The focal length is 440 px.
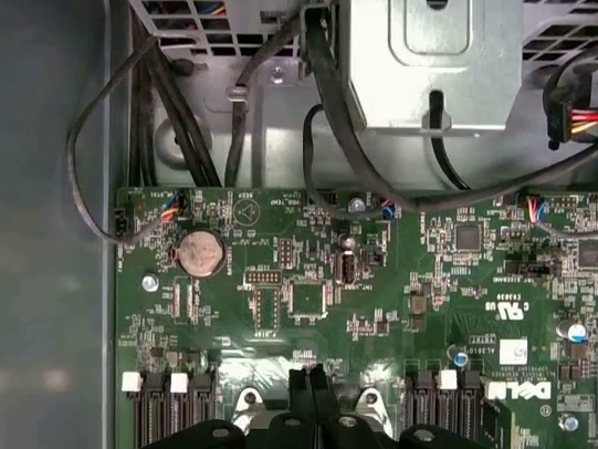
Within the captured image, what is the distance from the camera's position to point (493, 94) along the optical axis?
0.12 metres

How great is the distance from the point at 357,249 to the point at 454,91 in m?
0.09

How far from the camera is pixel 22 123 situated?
5.10 inches

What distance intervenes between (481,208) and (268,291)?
0.11m

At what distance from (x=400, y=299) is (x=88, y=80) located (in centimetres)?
16.3

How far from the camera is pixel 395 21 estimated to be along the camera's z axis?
0.12m

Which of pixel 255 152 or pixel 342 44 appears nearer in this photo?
pixel 342 44

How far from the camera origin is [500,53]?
0.12 metres

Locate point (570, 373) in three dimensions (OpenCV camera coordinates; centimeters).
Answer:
(12.6, 6.9, 20.4)

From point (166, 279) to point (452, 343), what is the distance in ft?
0.44

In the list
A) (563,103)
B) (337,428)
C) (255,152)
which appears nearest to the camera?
(337,428)

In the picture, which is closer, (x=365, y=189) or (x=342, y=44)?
(x=342, y=44)

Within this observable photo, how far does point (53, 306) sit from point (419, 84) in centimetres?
13.9

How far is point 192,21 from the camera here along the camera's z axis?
0.17 meters

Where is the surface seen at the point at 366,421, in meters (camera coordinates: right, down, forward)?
(0.018, 0.052, 0.115)

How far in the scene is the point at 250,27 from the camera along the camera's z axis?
0.585ft

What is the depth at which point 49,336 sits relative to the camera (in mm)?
145

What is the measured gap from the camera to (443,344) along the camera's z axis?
0.668ft

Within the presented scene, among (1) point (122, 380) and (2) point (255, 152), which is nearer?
(1) point (122, 380)

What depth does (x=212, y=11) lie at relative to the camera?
0.17 m

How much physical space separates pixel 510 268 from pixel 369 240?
0.218ft

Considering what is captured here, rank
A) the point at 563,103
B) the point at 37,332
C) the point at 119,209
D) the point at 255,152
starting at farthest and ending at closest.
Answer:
the point at 255,152
the point at 119,209
the point at 563,103
the point at 37,332

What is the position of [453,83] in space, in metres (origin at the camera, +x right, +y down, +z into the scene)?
(0.042, -0.039, 0.122)
